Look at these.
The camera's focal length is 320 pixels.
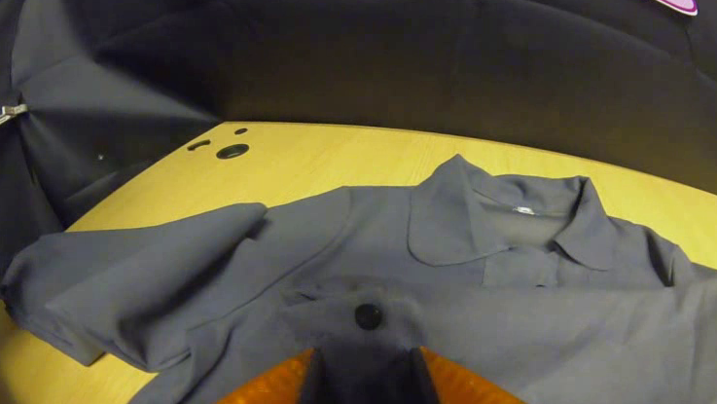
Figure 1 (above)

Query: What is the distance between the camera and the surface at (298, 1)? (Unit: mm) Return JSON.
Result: {"result_mm": 326}
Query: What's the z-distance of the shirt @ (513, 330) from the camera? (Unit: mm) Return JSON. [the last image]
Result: {"result_mm": 178}
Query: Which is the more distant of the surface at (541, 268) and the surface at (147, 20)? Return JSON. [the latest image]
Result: {"result": "surface at (147, 20)"}
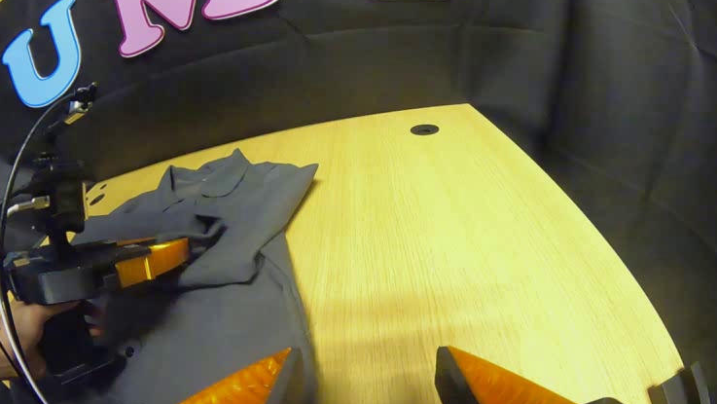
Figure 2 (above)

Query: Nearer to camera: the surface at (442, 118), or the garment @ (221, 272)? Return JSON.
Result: {"result": "garment @ (221, 272)"}
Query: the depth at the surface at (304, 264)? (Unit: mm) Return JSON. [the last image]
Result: {"result_mm": 323}
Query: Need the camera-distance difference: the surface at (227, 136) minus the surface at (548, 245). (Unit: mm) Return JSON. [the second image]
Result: {"result_mm": 411}
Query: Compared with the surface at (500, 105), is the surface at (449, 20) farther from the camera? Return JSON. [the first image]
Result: {"result": false}
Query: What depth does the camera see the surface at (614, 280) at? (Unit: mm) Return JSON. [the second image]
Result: {"result_mm": 217}
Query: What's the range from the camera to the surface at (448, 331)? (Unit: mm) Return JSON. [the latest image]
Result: {"result_mm": 224}
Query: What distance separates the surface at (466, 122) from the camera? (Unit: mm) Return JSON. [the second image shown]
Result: {"result_mm": 576}
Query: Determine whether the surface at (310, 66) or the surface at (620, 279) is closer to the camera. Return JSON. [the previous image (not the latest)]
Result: {"result": "surface at (620, 279)"}
